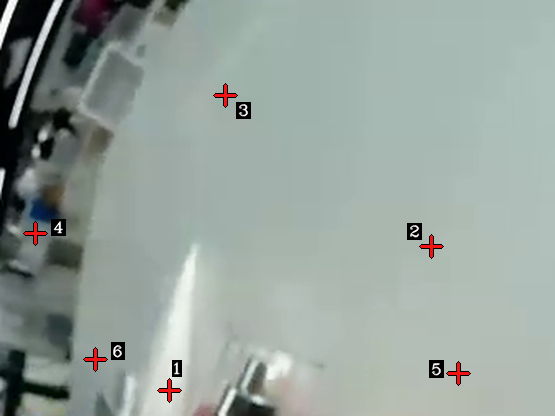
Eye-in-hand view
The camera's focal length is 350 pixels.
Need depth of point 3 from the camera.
About 12.2 in from the camera.
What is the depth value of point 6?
It's 15.3 in away.
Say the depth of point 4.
Roughly 95.5 in.
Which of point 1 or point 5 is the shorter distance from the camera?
Pretty sure it's point 5.
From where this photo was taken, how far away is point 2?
Roughly 4.5 in from the viewpoint.
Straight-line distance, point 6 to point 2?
It's about 17.5 in.
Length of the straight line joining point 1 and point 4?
Just about 116.7 in.
